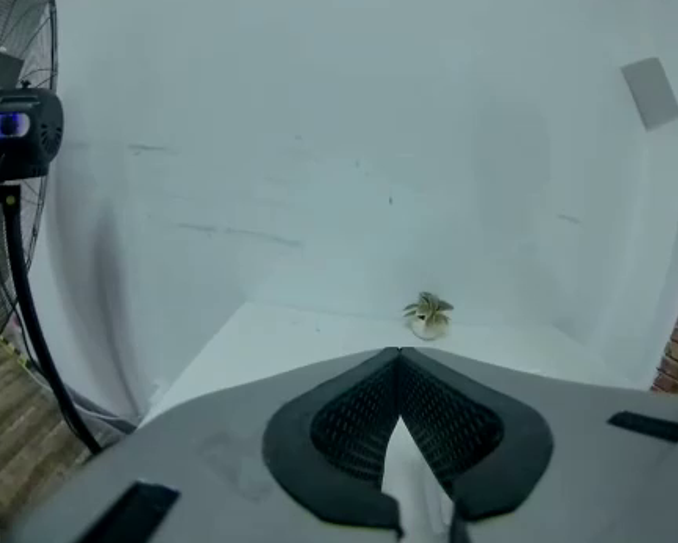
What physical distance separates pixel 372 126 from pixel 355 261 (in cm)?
25.8

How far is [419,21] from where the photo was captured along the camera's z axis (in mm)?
295

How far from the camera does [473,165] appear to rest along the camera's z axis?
0.38 metres

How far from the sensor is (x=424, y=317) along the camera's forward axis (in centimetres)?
41.0

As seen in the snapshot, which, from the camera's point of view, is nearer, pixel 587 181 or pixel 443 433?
pixel 443 433

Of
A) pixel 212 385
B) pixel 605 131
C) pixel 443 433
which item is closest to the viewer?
pixel 443 433

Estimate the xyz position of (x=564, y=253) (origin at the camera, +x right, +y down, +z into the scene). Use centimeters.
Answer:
(55.1, -2.6, 42.2)

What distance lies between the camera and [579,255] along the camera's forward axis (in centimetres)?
41.9

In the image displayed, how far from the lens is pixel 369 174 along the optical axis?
0.41 metres

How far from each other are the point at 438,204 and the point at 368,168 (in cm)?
15.4

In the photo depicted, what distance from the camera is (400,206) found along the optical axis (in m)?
0.42

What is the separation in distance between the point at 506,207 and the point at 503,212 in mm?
13

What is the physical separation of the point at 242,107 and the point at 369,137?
0.820 feet

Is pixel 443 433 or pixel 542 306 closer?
pixel 443 433

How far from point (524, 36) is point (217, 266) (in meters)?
0.86

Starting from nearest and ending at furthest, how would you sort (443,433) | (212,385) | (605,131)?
(443,433)
(212,385)
(605,131)

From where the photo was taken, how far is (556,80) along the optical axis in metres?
0.29

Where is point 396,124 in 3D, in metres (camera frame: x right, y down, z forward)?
(0.097, -0.270, 0.374)

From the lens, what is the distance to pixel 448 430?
0.07m

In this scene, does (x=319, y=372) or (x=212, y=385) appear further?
(x=212, y=385)

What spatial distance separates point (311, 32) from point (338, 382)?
548mm

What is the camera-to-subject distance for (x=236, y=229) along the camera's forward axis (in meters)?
0.45

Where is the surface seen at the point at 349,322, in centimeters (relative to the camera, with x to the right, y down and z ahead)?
(1.8, 10.0, 46.8)
